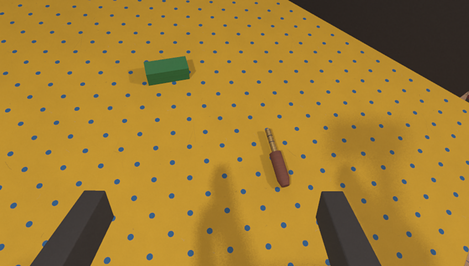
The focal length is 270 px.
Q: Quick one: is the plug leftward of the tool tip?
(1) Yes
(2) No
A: (2) No
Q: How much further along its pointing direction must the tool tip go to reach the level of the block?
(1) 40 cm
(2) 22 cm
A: (2) 22 cm
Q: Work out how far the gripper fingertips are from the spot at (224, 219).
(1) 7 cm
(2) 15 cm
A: (2) 15 cm
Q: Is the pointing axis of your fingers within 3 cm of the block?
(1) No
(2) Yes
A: (1) No
